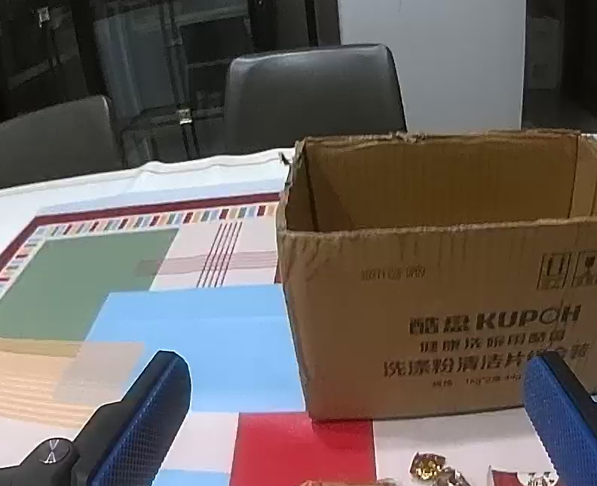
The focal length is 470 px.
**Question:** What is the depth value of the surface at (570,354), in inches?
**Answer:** ~9.7 in

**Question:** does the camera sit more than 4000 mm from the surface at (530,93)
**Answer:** No

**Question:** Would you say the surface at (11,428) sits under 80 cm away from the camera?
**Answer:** Yes

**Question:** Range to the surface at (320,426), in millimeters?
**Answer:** ~302 mm

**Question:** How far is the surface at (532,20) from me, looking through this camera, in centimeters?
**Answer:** ~281.6 cm

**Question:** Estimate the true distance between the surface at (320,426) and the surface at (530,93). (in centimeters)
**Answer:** ~344.4 cm

